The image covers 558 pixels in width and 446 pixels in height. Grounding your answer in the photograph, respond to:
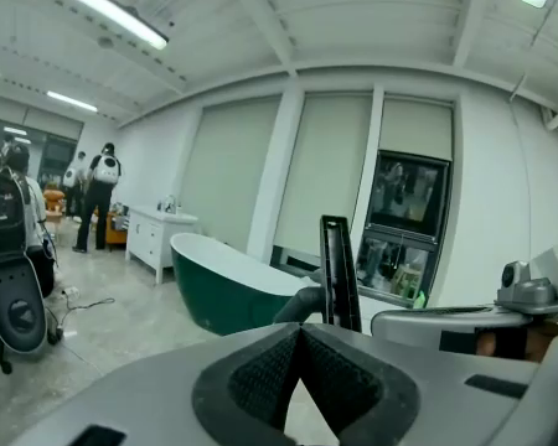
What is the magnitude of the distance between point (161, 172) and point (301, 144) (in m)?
2.27

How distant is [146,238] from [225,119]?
1888 millimetres

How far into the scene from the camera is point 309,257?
2191mm

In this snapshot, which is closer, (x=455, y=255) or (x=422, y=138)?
(x=455, y=255)

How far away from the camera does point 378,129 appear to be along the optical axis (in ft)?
4.87

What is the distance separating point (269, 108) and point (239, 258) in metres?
1.84

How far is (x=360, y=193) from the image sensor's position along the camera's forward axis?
1497 millimetres

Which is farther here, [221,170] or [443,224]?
[221,170]

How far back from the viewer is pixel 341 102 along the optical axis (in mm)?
1796

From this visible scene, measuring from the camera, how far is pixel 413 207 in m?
1.50

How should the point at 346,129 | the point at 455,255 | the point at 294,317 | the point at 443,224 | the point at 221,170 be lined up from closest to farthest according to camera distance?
the point at 294,317 → the point at 455,255 → the point at 443,224 → the point at 346,129 → the point at 221,170

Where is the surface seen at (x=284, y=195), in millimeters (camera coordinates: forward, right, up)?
(1985, 58, 299)

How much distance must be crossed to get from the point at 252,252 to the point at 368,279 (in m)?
1.20

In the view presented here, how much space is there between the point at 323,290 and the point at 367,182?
58.52 inches

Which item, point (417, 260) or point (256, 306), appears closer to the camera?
point (256, 306)

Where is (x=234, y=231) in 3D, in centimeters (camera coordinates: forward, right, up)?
(217.0, -51.4, -9.2)

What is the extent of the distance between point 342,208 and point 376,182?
425 mm

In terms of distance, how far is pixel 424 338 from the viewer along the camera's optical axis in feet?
0.30

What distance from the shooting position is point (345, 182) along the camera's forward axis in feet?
5.62

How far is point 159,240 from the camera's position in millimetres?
1913

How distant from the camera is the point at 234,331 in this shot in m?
1.28

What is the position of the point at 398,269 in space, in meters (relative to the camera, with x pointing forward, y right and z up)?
(1.523, 1.120, -0.438)

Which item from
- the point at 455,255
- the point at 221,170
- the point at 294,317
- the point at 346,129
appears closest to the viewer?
the point at 294,317
